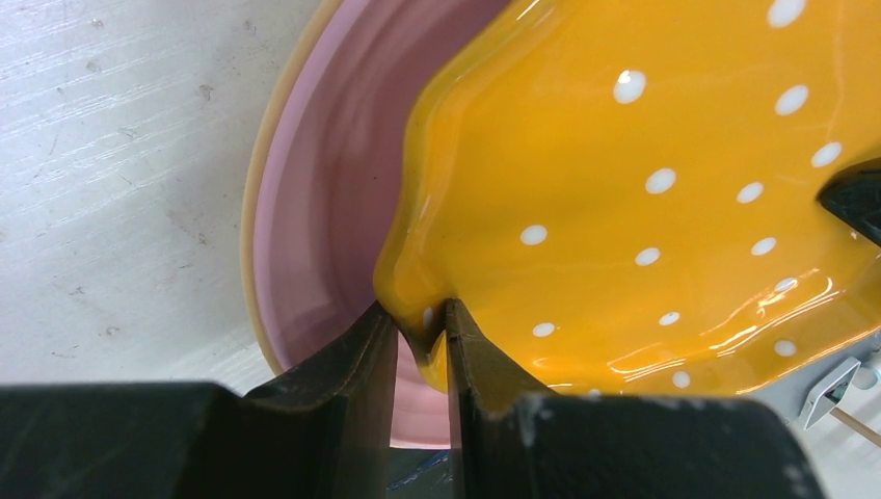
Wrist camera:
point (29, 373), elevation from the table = 0 cm
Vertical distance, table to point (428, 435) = 3 cm
